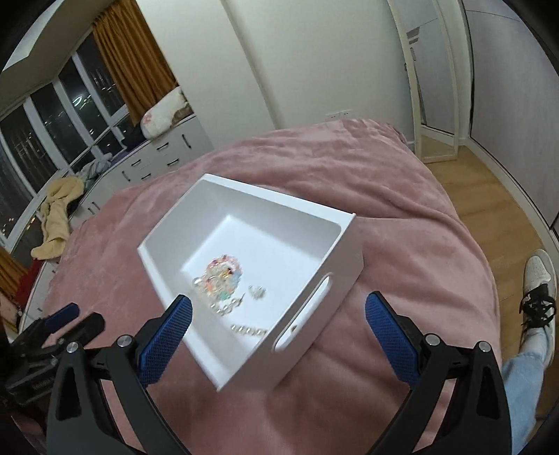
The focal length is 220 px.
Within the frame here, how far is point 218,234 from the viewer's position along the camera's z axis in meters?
0.405

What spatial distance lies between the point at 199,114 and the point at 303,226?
1.096 metres

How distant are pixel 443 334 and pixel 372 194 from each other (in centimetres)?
21.4

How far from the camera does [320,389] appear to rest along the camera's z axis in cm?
17.6

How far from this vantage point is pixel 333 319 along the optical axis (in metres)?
0.223

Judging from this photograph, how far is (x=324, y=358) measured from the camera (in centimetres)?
20.2

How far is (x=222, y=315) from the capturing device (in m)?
0.287

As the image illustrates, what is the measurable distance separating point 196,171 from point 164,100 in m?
1.135

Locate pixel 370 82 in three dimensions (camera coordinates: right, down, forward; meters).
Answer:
(0.514, -0.850, 0.919)

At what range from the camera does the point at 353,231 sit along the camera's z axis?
0.190 meters

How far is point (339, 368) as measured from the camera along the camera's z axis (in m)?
0.187

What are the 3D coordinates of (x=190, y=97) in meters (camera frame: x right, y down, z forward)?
(-0.477, -0.722, 0.909)

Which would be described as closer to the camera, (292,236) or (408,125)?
(292,236)

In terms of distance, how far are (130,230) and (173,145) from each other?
1.196 meters

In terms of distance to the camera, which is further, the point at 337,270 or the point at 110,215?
the point at 110,215

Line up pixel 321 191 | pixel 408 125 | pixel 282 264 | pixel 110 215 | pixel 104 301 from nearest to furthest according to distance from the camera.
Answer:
pixel 282 264
pixel 321 191
pixel 104 301
pixel 110 215
pixel 408 125

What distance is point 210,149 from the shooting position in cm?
149.6

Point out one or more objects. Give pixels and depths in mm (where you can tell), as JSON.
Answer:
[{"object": "shoe", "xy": [536, 280]}, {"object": "pink blanket", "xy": [401, 217], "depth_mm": 263}, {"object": "coloured bead bracelet", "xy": [223, 276]}, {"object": "white rectangular box", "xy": [345, 259], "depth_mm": 196}]
